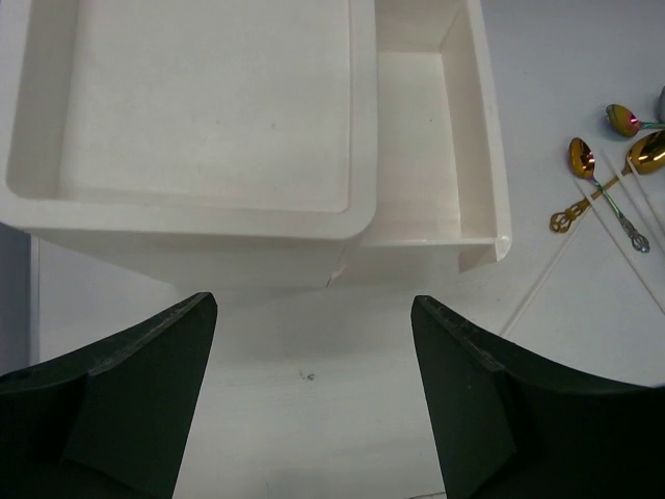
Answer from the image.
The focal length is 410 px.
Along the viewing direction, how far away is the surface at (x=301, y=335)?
~45.0 centimeters
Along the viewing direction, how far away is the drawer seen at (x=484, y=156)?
~35.7 centimeters
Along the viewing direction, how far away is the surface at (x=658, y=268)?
~48.8 centimeters
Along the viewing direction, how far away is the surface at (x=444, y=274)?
~47.2 centimeters
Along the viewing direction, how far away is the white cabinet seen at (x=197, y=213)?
~19.7 centimeters
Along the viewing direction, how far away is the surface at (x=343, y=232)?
~21.5 centimeters
